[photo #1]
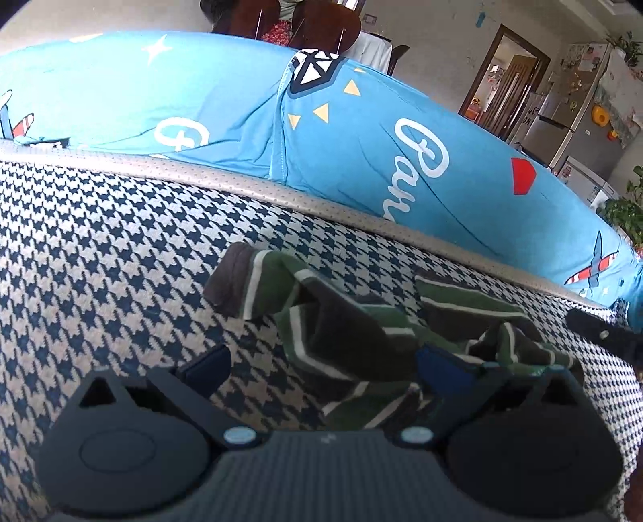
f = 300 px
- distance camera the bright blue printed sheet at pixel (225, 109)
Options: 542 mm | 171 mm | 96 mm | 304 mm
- 304 mm
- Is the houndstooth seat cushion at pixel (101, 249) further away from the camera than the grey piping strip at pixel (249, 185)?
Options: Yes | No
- No
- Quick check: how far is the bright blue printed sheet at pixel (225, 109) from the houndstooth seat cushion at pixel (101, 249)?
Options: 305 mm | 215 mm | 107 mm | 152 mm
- 215 mm
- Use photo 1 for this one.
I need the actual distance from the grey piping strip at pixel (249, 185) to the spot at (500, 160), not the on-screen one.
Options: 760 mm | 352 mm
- 352 mm
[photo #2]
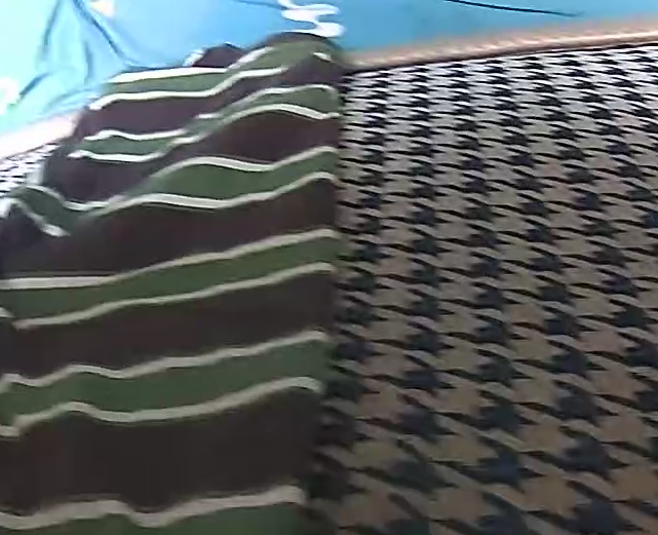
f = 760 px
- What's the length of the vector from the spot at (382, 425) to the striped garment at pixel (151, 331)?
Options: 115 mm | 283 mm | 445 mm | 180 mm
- 115 mm
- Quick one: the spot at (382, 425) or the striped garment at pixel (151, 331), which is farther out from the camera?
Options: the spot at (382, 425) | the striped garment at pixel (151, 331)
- the striped garment at pixel (151, 331)
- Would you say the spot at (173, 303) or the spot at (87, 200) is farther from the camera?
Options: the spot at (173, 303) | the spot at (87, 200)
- the spot at (87, 200)
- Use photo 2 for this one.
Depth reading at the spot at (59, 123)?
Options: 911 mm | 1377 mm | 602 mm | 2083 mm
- 602 mm
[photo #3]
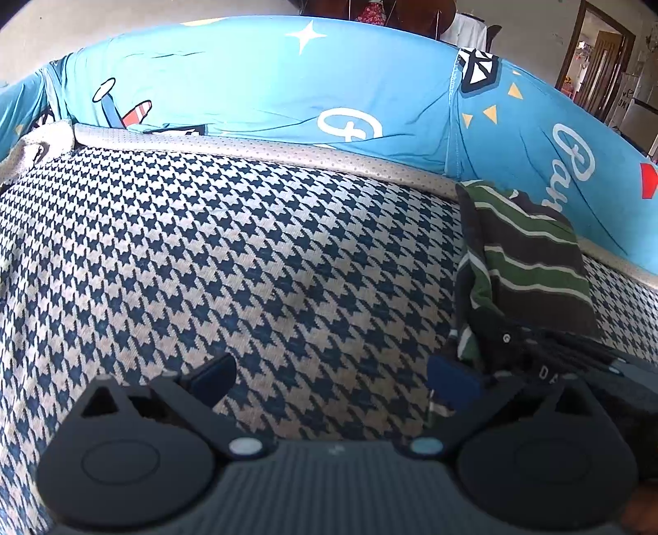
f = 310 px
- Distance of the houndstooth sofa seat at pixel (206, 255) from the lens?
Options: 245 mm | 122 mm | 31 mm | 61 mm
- 245 mm
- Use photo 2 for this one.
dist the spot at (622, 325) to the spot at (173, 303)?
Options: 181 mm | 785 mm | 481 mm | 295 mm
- 181 mm
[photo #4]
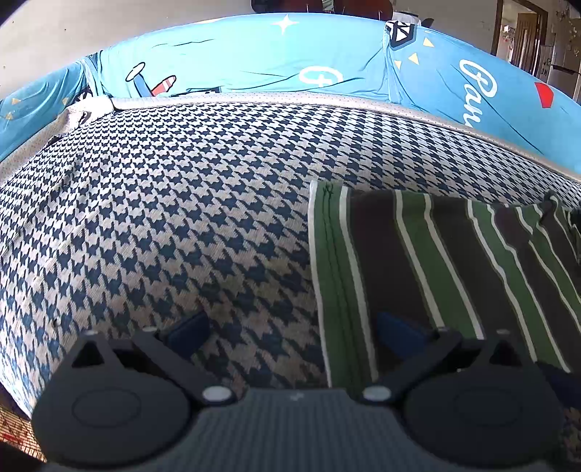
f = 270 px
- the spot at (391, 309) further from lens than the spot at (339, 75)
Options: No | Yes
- No
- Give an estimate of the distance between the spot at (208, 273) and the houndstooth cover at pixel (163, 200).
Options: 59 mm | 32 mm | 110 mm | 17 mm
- 110 mm
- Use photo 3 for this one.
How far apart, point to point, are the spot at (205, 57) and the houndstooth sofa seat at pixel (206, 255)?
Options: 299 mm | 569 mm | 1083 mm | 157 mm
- 299 mm
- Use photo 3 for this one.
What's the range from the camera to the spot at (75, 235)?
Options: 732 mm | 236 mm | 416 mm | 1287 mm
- 236 mm
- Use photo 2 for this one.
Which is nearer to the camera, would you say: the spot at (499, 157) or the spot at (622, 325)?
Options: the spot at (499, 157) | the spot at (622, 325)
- the spot at (622, 325)
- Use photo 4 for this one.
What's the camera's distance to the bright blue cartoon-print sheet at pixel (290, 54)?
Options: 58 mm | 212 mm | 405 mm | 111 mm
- 405 mm
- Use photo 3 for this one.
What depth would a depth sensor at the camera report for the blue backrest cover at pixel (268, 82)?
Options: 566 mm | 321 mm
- 321 mm
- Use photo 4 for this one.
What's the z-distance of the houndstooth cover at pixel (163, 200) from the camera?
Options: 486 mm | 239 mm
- 239 mm
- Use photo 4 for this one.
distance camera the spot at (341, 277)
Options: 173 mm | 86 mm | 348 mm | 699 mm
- 173 mm
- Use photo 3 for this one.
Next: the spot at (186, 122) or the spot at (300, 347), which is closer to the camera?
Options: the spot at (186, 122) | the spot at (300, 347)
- the spot at (300, 347)
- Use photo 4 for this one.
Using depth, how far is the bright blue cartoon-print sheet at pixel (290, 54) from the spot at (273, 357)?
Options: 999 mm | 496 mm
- 496 mm
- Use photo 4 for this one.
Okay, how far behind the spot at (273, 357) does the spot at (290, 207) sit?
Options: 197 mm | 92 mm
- 92 mm
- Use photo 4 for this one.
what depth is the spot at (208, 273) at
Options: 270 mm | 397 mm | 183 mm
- 183 mm
